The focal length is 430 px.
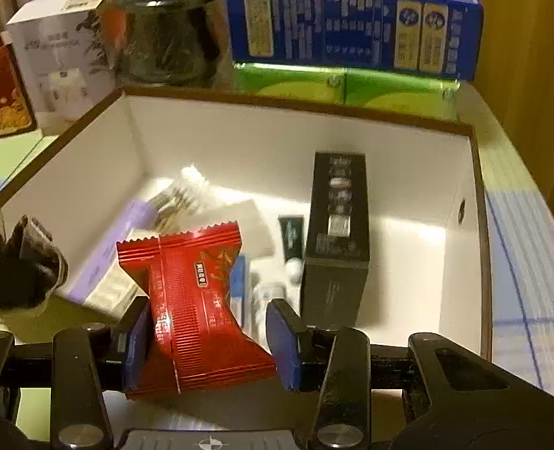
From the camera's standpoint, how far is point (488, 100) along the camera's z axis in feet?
2.243

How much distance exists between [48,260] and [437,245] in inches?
13.15

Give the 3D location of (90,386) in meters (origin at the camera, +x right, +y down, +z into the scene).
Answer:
(-0.031, 0.029, 0.068)

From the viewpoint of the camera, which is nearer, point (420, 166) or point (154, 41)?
point (420, 166)

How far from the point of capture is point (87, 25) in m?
0.451

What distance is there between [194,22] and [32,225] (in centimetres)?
37.1

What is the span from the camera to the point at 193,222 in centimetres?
39.4

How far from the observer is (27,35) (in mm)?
452

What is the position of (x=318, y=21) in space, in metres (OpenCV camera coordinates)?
(0.049, -0.213, 0.432)

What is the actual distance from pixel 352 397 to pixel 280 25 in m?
0.446

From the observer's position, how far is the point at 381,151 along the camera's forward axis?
1.231 ft

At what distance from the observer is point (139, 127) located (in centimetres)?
44.0

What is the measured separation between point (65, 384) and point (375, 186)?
0.364 m

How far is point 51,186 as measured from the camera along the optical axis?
1.115ft

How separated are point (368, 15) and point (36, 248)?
0.387m

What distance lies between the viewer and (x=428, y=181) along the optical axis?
15.01 inches

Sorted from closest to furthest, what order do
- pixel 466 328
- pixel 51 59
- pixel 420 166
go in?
pixel 466 328 < pixel 420 166 < pixel 51 59

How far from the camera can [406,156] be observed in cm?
37.2

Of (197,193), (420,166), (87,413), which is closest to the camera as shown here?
(87,413)

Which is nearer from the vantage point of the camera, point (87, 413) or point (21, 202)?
point (87, 413)

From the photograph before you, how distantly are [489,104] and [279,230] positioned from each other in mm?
508

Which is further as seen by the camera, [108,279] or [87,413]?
[108,279]

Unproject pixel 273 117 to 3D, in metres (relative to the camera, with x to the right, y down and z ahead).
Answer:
(-0.002, -0.095, 0.385)
